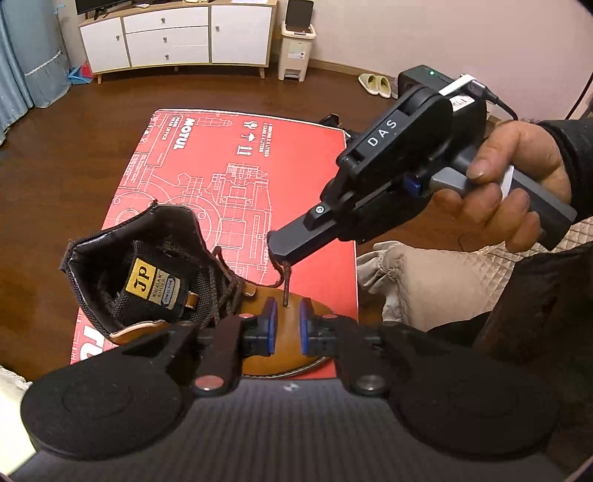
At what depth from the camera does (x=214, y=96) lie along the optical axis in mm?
1562

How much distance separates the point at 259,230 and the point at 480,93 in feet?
1.097

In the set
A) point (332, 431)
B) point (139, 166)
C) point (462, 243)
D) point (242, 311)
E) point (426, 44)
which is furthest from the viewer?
point (426, 44)

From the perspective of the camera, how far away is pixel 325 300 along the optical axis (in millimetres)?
375

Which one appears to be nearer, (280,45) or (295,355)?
(295,355)

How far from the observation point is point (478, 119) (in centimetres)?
15.5

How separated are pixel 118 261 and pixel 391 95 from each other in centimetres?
218.1

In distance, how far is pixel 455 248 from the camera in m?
1.262

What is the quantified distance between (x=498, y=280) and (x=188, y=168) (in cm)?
89.6

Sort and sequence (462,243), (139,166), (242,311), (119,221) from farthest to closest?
1. (462,243)
2. (139,166)
3. (119,221)
4. (242,311)

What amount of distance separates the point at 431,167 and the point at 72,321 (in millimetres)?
1249

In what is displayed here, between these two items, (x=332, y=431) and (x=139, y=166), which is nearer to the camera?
(x=332, y=431)

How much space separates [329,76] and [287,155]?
1.778m

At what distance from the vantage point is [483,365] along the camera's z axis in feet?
0.186

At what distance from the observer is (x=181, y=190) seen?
418 millimetres

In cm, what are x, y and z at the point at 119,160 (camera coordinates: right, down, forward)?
(-90.8, -39.9, 122.5)

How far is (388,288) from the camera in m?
0.778

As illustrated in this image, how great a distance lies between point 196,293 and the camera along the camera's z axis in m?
0.236

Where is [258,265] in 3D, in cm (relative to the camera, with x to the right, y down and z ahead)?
(-4.6, 4.1, 38.2)

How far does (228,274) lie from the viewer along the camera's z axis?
10.05 inches

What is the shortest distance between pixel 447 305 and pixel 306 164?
1.712 feet

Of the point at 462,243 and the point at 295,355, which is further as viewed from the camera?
the point at 462,243

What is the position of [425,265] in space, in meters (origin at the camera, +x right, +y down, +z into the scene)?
(0.366, 0.081, 0.683)
